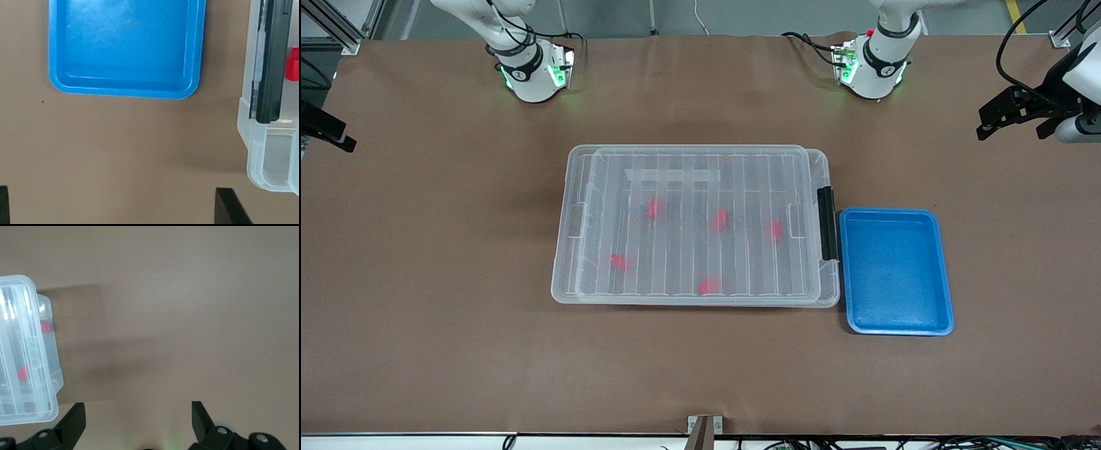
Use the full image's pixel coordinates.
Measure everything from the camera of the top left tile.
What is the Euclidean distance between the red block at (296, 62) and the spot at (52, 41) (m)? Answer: approx 0.418 m
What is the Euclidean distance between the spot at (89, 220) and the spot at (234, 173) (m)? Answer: approx 0.301 m
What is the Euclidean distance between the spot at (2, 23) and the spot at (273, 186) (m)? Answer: approx 0.517 m
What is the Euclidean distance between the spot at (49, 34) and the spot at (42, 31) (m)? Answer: approx 0.030 m
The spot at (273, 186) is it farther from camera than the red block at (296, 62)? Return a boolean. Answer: False
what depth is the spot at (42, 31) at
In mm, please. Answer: Depth: 608 mm.
